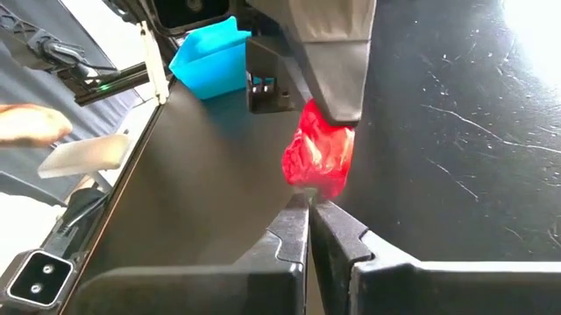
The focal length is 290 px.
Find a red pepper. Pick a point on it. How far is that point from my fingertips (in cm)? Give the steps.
Where the fingertips would meet: pixel (313, 207), depth ≈ 10.9 cm
Red pepper: pixel (318, 152), depth ≈ 9.9 cm
Ahead = object depth − fingertip depth = 9.9 − 10.9 = -1.0 cm
Right of the fingertips ≈ 0.1 cm
Down from the fingertips ≈ -2.1 cm
Straight-line distance = √(ahead² + right² + down²) = √((-1.0)² + 0.1² + (-2.1)²) = 2.3 cm
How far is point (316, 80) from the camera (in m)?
0.106
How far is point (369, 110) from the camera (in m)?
0.308
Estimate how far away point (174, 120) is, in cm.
45.1
